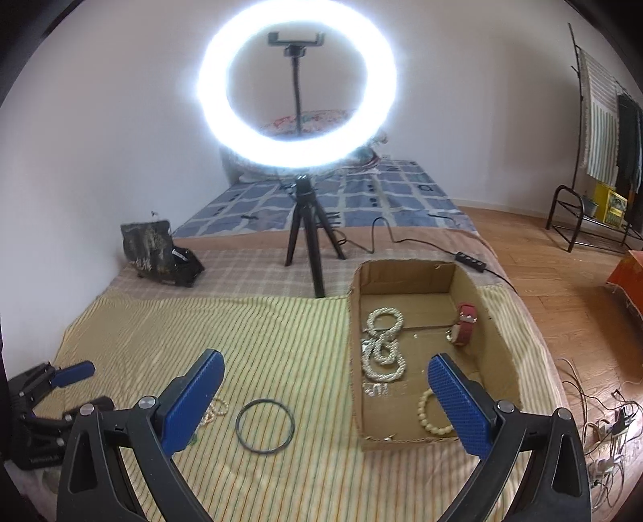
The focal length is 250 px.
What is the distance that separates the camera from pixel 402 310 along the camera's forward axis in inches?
14.08

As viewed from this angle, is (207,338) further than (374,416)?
Yes

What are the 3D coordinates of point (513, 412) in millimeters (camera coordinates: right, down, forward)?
(63, 44, 55)

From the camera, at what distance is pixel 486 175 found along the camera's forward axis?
1359 mm

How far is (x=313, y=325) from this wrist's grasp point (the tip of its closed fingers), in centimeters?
23.3

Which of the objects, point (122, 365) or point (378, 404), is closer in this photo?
point (378, 404)

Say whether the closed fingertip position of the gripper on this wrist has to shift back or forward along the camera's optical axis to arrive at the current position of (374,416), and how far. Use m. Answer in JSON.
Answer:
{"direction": "forward", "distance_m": 0.106}

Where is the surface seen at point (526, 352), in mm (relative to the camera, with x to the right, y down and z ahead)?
(297, 107, 260)

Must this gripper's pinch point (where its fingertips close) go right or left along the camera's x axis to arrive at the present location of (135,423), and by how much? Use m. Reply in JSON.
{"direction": "left", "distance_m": 0.058}

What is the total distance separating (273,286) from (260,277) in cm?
4.3

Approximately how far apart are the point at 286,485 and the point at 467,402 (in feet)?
0.725

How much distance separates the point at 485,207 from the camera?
58.88 inches

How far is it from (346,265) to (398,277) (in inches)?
5.01

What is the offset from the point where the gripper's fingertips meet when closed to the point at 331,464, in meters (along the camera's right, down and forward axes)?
(0.007, 0.154, 0.072)

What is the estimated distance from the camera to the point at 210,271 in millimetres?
503

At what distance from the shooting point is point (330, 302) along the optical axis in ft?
1.308

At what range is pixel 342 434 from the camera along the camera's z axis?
0.228m

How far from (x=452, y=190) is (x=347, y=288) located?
4.966 ft

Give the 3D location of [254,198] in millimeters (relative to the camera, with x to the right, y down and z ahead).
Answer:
(-277, -325, 927)

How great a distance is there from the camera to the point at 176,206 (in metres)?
0.783

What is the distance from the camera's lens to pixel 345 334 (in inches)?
13.46

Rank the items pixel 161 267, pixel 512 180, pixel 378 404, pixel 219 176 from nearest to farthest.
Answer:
pixel 378 404 < pixel 161 267 < pixel 219 176 < pixel 512 180

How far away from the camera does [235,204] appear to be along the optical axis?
0.897 m

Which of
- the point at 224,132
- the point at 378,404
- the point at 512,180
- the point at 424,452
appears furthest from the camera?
the point at 512,180

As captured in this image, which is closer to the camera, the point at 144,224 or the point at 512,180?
the point at 144,224

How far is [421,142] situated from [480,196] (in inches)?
23.35

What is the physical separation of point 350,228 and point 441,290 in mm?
297
